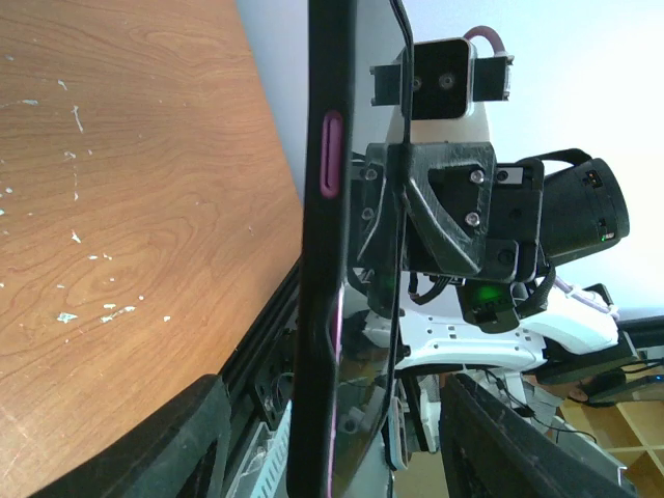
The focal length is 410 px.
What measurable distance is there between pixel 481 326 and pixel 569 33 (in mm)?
527

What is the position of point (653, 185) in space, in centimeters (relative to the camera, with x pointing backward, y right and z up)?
(-65.1, 52.6, 10.6)

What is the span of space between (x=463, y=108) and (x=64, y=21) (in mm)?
296

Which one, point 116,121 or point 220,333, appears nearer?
point 116,121

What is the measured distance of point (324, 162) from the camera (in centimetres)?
9.8

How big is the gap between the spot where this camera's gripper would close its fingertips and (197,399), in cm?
3.2

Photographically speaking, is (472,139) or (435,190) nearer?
(435,190)

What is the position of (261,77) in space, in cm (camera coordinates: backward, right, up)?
(-70.3, -11.6, 30.1)

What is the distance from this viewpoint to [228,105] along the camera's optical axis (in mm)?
541

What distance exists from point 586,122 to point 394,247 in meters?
0.648

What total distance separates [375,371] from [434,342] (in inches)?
13.61

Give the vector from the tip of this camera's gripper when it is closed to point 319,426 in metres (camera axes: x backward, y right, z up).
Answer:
(-0.008, -0.004, -0.010)

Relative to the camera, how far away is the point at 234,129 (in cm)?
54.3

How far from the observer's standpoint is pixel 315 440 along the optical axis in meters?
0.103

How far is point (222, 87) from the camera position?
531 millimetres

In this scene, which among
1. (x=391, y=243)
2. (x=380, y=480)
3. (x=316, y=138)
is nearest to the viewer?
(x=316, y=138)

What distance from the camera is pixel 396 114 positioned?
0.151 m

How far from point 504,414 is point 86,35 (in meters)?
0.387

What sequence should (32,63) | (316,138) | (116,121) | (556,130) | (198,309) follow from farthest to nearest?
(556,130)
(198,309)
(116,121)
(32,63)
(316,138)

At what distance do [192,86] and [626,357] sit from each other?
577 millimetres

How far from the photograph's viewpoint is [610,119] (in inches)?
24.76

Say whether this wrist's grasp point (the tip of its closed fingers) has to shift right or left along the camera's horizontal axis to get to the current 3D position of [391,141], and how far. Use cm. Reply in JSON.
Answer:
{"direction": "right", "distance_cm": 2.1}

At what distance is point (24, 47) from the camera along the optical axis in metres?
0.262

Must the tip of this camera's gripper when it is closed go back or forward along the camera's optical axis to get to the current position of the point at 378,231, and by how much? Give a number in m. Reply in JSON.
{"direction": "forward", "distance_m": 0.036}

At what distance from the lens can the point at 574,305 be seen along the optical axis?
0.408 m

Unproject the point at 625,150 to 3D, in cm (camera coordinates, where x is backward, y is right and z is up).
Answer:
(-64.1, 47.3, 15.9)
